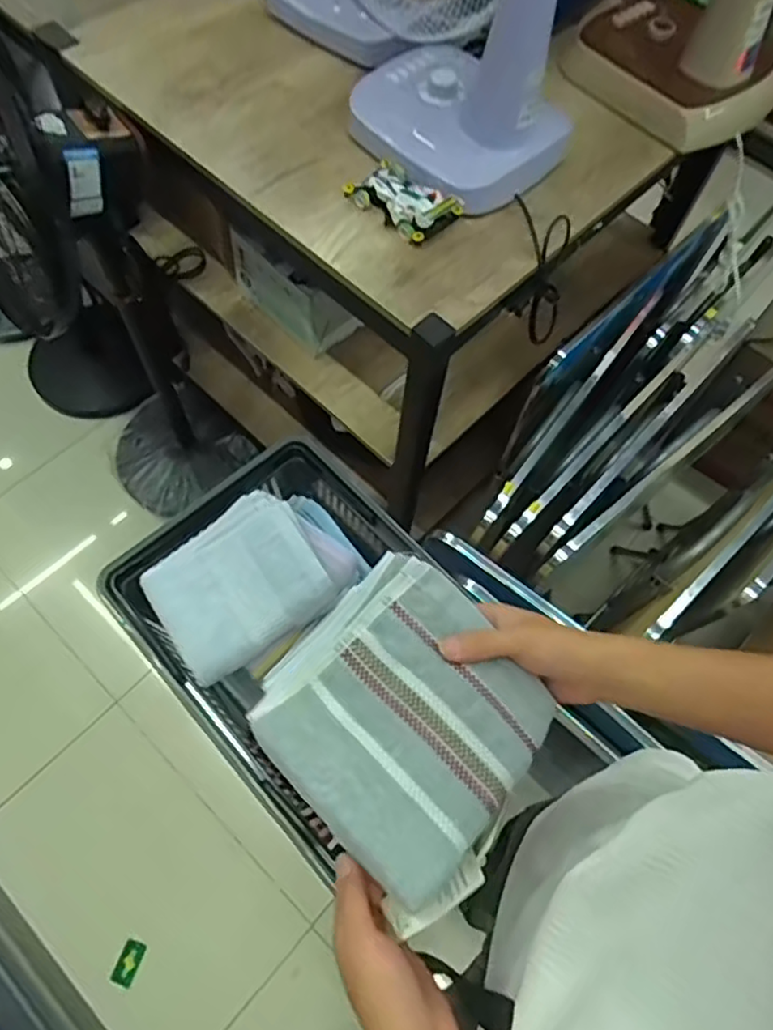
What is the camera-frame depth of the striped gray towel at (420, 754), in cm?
45.7
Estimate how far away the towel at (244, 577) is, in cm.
74.7
